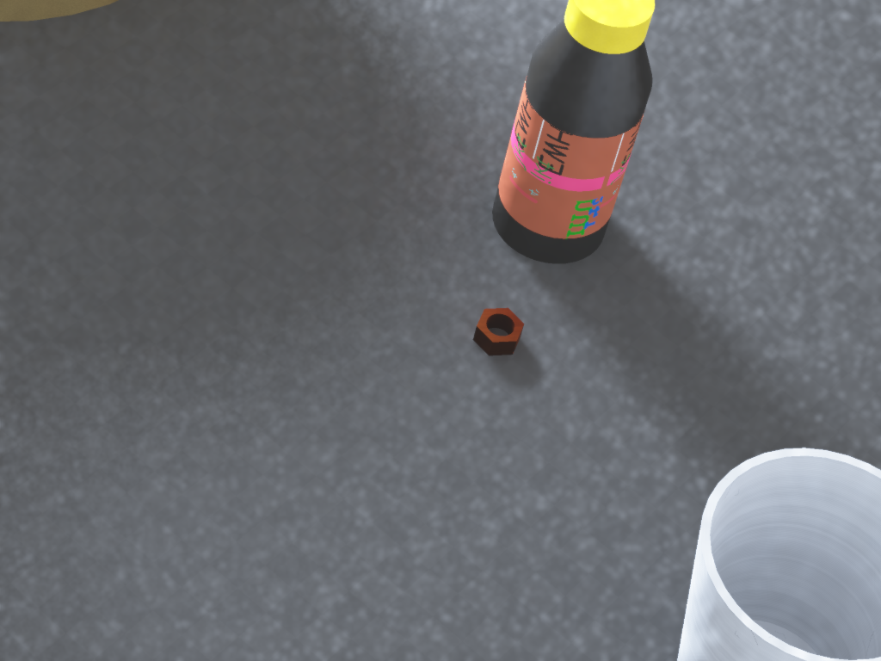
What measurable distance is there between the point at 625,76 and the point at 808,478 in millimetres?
167

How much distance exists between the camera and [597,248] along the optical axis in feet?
2.867

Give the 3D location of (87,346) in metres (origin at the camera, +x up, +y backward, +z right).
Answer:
(-0.006, -0.804, -0.128)

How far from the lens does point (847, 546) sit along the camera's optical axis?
0.737m

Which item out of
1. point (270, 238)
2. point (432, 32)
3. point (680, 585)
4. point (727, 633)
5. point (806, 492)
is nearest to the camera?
point (727, 633)

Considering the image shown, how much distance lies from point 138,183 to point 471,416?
0.162m

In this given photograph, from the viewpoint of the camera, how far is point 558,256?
0.863 metres

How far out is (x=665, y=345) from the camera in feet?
2.782

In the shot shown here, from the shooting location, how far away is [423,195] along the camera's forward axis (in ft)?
2.879

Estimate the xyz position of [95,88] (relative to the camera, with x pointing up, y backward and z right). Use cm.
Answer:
(9.7, -88.7, -13.7)

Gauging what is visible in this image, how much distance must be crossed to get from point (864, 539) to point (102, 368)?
0.275 meters

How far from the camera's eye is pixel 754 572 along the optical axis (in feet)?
2.469

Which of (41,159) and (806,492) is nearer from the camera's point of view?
(806,492)

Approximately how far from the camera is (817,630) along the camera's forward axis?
2.497 ft

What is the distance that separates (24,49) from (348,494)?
24.5cm

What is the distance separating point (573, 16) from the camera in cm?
78.8

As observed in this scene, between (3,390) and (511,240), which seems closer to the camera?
(3,390)
